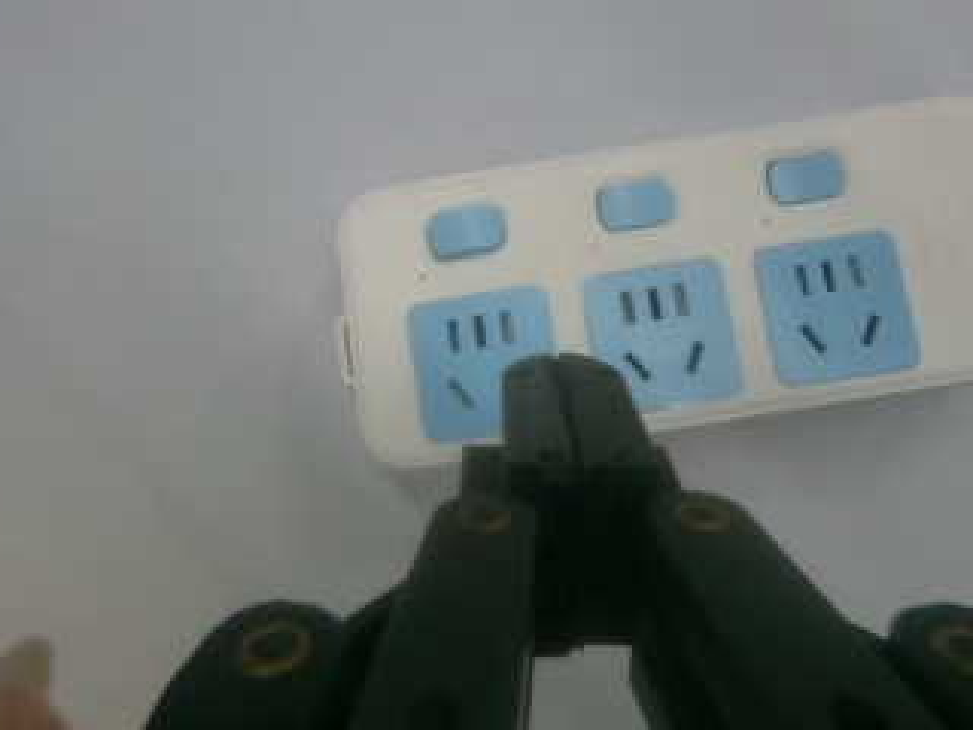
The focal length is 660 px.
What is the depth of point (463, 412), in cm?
15.8
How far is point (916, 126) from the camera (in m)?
0.161
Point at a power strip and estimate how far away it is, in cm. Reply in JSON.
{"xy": [786, 266], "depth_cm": 15.8}
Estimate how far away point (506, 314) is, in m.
0.160
